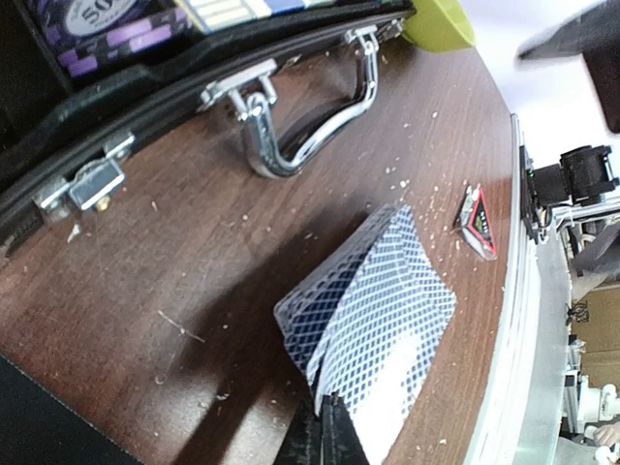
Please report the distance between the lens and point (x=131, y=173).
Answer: approx. 0.091 m
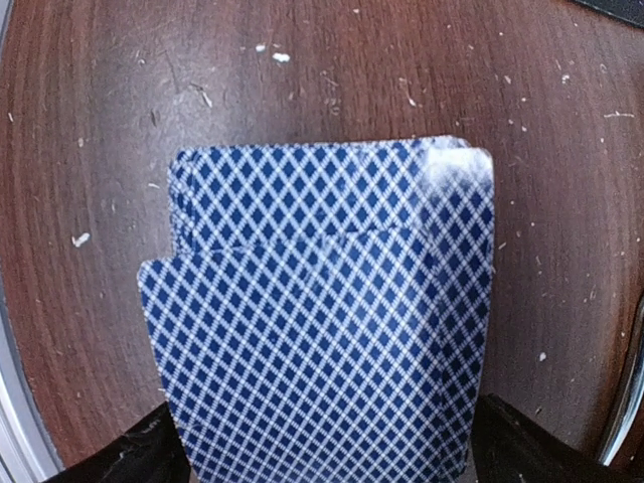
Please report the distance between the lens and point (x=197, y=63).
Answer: approx. 0.086 m
